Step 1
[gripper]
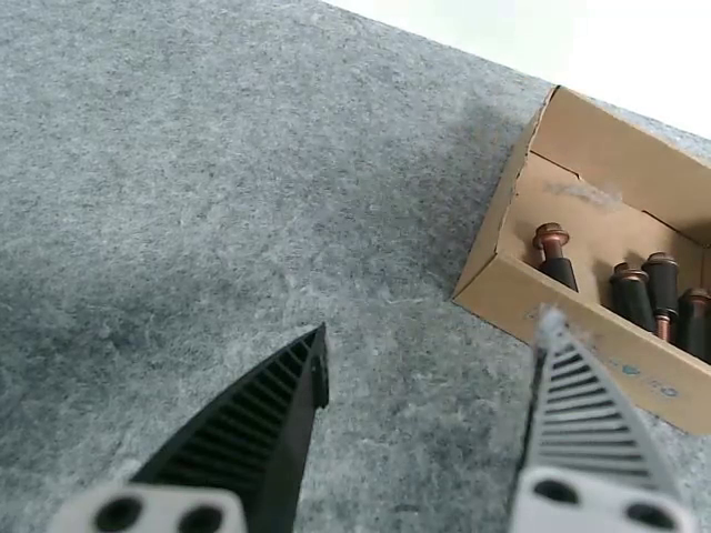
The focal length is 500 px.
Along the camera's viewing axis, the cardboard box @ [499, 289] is 242 mm out.
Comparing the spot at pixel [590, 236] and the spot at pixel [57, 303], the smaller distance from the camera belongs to the spot at pixel [57, 303].
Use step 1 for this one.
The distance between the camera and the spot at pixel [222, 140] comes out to 279 mm.
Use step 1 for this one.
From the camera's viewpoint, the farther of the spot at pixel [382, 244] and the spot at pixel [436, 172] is the spot at pixel [436, 172].
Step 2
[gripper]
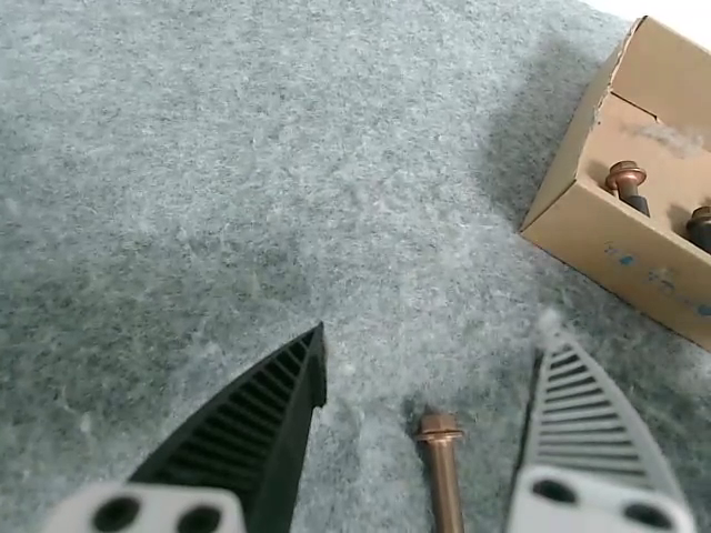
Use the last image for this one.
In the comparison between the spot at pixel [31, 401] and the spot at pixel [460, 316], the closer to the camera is the spot at pixel [31, 401].
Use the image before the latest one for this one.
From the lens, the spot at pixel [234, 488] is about 84 mm away.
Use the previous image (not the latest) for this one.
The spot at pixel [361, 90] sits 336 mm from the camera.
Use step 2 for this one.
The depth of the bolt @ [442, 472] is 189 mm.
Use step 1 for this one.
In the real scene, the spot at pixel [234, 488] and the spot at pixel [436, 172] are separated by 261 mm, point to point.
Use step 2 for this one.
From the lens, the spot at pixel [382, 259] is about 233 mm away.
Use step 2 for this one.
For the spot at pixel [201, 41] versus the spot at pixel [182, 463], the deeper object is the spot at pixel [201, 41].
